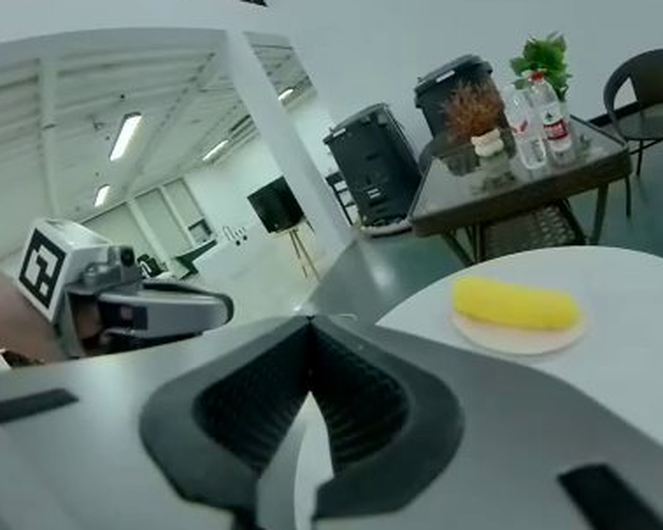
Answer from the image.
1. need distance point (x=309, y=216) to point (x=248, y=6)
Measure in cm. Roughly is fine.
251
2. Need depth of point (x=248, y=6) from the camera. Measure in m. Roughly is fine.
1.92
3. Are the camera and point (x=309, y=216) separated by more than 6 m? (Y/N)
N
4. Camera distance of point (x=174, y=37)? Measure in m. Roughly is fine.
1.42
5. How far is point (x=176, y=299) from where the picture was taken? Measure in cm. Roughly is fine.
19
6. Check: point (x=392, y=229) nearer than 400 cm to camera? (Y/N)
Y
